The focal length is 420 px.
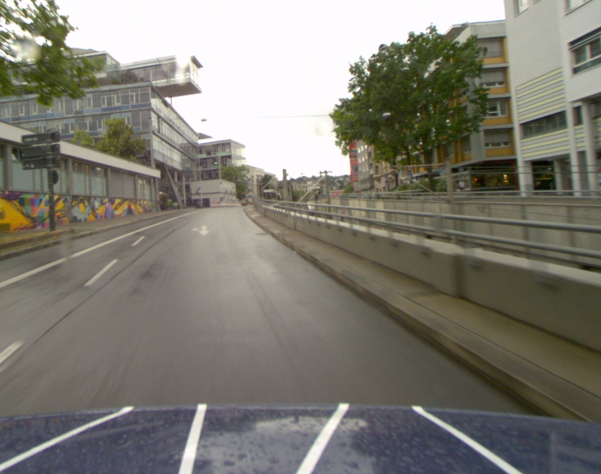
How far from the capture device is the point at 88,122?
56.5 metres

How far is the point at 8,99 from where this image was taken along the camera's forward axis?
8007mm

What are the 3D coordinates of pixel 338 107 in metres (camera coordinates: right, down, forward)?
(4.14, -16.34, 53.85)

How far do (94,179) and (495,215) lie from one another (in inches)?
975

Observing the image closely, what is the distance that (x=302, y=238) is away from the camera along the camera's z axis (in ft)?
45.8

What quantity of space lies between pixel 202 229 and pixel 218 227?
204cm

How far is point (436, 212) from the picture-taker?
23572 millimetres

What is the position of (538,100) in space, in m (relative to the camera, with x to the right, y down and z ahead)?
(16.39, -10.05, 34.35)

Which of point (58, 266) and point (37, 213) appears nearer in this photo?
point (58, 266)

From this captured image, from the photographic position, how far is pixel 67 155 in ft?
78.8

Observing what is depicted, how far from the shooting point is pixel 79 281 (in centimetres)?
781

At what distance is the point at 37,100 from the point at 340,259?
8410 millimetres

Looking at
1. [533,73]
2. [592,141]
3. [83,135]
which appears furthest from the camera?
[83,135]

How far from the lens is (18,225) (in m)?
18.9

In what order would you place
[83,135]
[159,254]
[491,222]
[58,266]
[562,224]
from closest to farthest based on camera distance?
[58,266] → [159,254] → [562,224] → [491,222] → [83,135]

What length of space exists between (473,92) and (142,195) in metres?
33.9

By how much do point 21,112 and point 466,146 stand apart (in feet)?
203

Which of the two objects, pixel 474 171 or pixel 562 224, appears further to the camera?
pixel 474 171

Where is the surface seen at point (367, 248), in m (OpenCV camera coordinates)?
(1.15, 0.20, 8.68)

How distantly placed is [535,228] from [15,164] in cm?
2314

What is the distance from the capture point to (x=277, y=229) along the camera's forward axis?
56.6 feet

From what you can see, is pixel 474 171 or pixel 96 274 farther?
pixel 474 171

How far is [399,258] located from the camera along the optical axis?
7.32m
